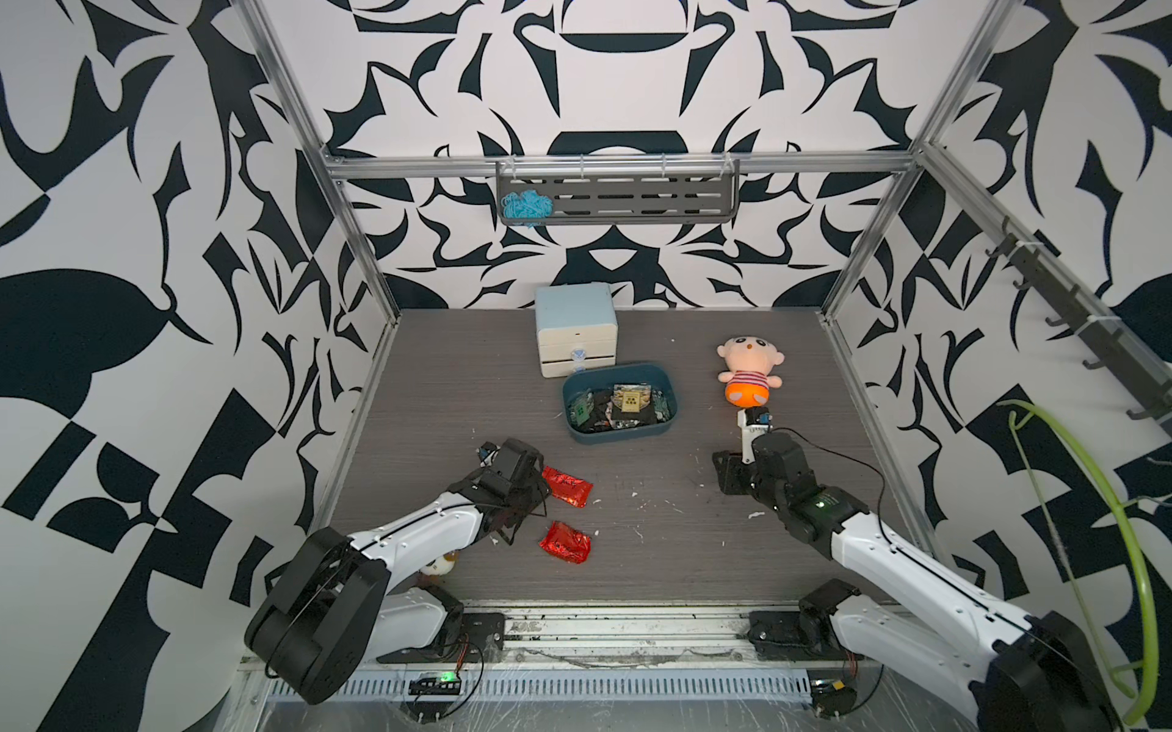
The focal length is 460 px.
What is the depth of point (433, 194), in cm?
101.0
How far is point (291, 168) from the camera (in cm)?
87.8
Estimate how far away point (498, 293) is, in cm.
122.0
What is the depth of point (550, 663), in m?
0.733
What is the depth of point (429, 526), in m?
0.541
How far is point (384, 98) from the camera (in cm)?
85.4
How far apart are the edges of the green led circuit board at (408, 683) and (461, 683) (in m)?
0.083
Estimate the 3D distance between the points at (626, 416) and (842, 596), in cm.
46.5
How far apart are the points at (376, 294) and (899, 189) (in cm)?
122.6
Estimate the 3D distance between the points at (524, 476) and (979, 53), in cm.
102.9
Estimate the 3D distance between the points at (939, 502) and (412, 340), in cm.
121.1
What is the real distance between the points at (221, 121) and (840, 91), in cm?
104.1
